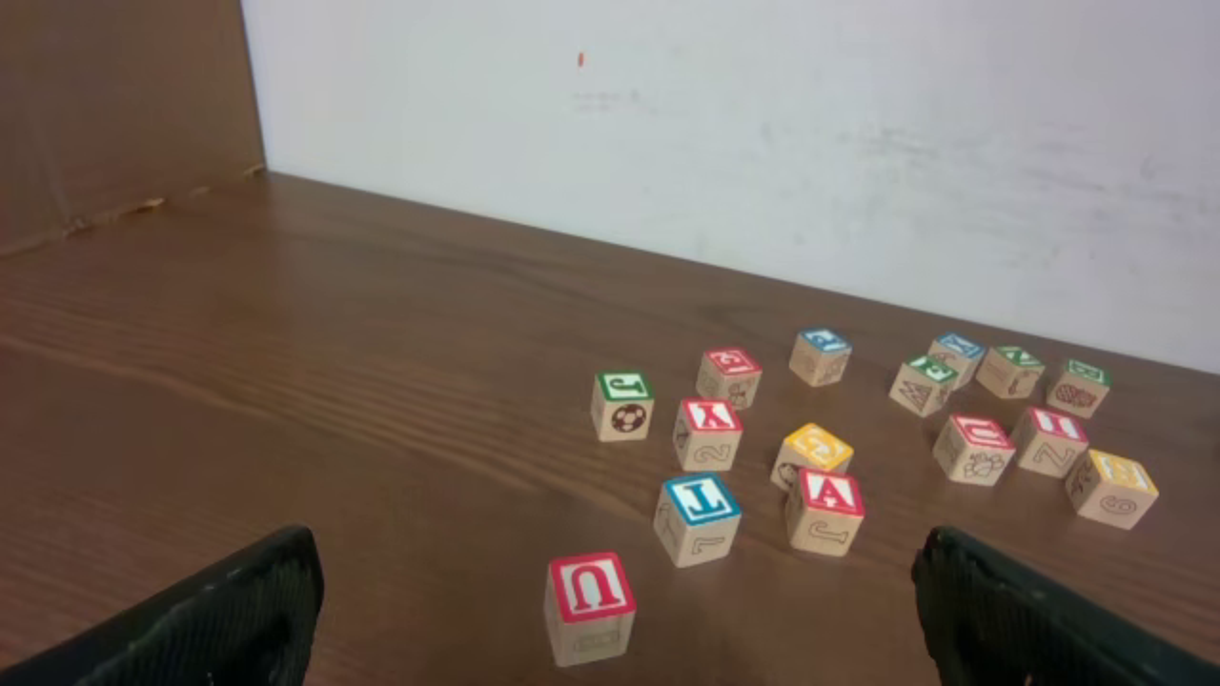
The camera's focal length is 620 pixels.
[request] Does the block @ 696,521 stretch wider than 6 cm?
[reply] no
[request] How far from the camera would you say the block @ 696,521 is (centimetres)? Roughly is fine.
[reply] 29 cm
